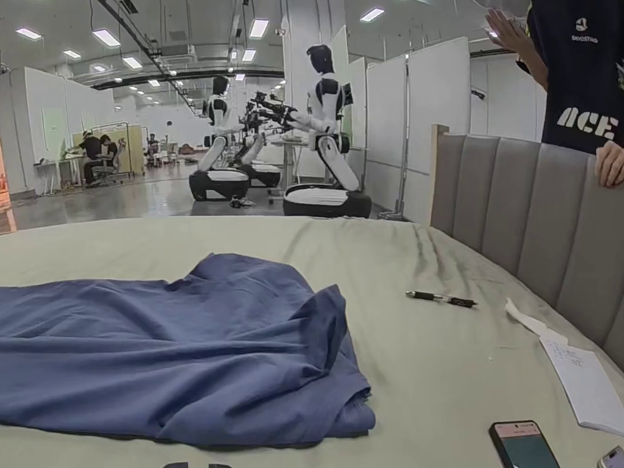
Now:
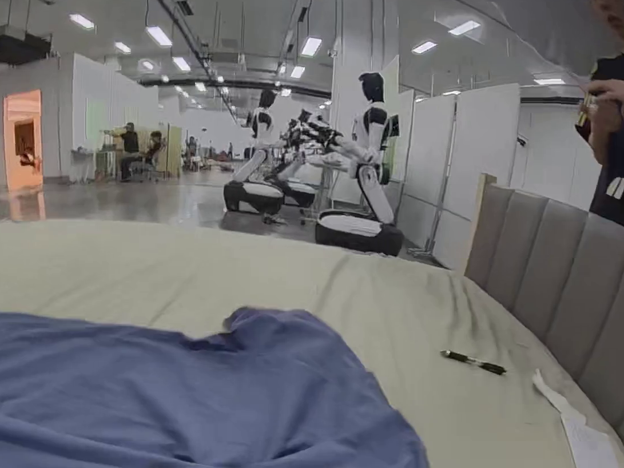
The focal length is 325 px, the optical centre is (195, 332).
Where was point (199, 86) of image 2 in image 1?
[153, 83]
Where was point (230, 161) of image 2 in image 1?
[193, 152]
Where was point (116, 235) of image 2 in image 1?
[84, 234]
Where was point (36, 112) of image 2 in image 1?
out of view
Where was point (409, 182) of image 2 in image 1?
[371, 148]
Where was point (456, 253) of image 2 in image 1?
[421, 207]
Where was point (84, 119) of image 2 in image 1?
[42, 131]
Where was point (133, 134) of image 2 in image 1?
[93, 139]
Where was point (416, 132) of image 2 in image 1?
[372, 99]
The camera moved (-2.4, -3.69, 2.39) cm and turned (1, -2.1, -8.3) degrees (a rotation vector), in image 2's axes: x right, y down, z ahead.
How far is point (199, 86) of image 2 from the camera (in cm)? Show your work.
Same point in image 1: (153, 83)
Lens distortion: too large to triangulate
Depth by eye ≈ 652.5 cm
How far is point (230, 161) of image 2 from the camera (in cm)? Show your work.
Same point in image 1: (193, 152)
Lens distortion: too large to triangulate
Depth by eye ≈ 678.6 cm
